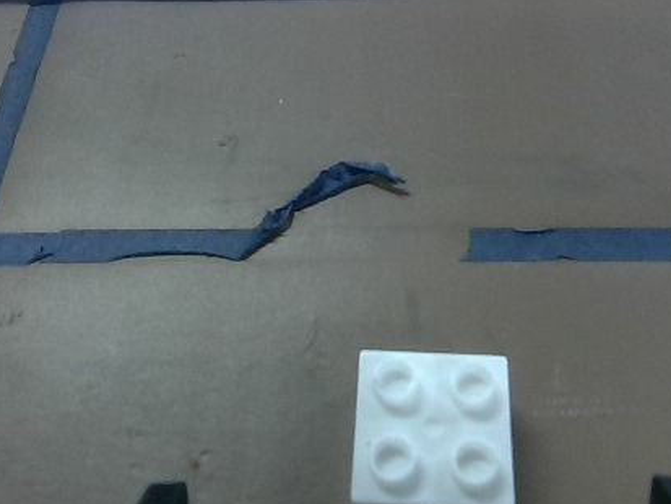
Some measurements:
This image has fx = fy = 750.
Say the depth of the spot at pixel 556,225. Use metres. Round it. 0.20 m.
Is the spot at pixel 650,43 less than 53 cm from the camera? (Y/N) Y.
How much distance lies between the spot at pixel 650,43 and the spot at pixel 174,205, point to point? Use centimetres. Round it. 15 cm.
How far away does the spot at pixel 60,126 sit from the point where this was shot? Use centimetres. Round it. 23 cm.
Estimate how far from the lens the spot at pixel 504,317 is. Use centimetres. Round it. 19 cm.
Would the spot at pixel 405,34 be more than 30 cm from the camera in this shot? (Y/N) N.
